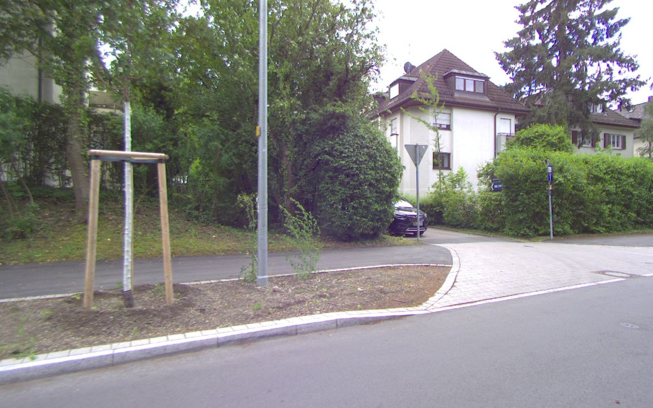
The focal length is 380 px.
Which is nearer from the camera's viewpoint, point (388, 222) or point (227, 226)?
point (227, 226)

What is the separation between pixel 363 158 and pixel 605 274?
6.31m

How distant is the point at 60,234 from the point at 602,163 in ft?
67.1

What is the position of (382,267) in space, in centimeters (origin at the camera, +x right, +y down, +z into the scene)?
(116, 127, 777)

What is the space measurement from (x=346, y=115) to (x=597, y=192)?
1377cm

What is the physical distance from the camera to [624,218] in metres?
18.7

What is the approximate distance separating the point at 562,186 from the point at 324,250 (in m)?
11.5

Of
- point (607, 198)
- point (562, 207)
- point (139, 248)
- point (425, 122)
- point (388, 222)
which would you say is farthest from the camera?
point (425, 122)

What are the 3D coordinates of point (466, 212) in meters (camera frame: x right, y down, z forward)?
(6.95, 0.42, 18.38)

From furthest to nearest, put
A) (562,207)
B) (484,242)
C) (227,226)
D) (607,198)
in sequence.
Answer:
(607,198), (562,207), (484,242), (227,226)

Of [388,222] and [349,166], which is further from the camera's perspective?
[388,222]

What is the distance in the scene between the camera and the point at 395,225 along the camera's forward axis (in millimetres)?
14254

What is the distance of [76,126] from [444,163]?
22.7 meters

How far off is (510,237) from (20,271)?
1506 centimetres

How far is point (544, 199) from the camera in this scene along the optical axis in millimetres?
15098

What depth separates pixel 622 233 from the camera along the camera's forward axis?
52.8 ft

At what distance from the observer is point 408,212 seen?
14.3 meters

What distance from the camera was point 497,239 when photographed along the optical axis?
44.0 ft

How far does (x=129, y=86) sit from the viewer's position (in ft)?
15.8

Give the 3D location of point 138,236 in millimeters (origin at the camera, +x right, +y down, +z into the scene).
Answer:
(-4404, 735, 9086)

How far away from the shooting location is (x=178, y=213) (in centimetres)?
1059

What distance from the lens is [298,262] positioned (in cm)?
702
